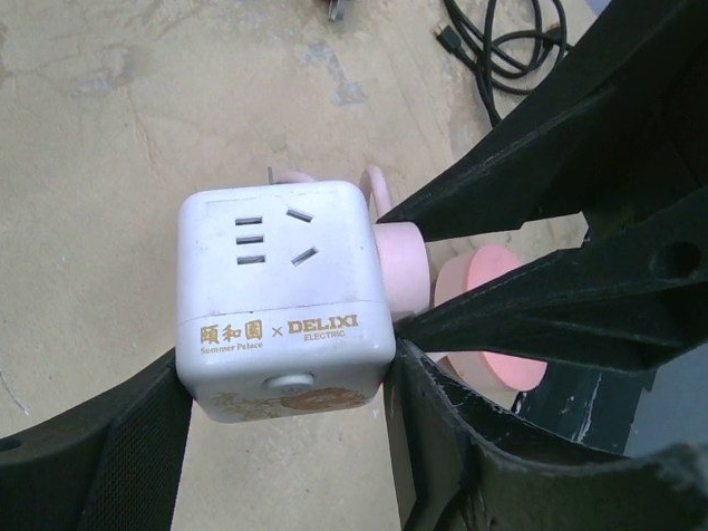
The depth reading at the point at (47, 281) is 0.232 metres.
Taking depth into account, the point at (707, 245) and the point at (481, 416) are 0.061 metres apart.
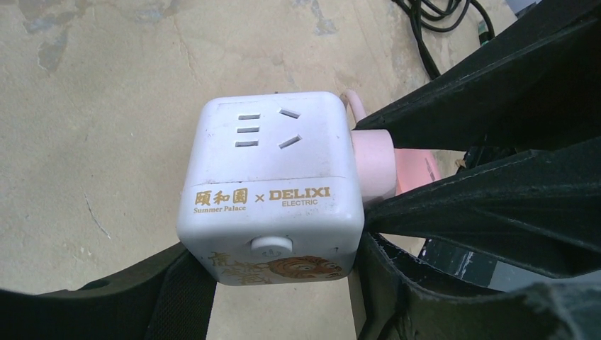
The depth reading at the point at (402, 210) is 0.106 metres.
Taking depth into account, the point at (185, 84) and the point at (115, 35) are 0.061 metres apart.
